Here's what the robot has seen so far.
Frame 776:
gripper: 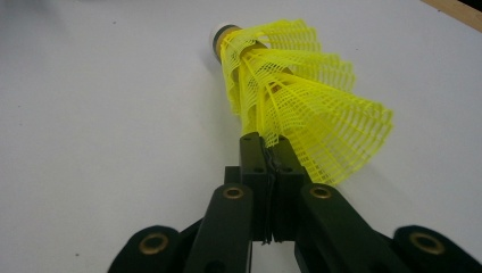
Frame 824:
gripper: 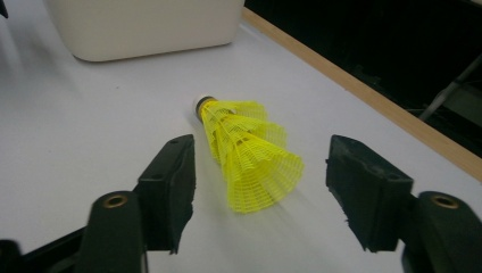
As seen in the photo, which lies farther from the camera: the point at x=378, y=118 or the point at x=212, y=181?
point at x=378, y=118
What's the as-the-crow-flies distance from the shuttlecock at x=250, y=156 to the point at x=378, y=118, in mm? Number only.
247
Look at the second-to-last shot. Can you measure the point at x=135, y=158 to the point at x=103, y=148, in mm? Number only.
21
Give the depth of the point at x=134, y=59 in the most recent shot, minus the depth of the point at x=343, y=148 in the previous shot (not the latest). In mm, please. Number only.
189
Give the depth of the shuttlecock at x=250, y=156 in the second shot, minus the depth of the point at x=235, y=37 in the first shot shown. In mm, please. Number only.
31
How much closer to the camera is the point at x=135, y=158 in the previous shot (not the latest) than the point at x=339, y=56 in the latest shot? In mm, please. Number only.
1294
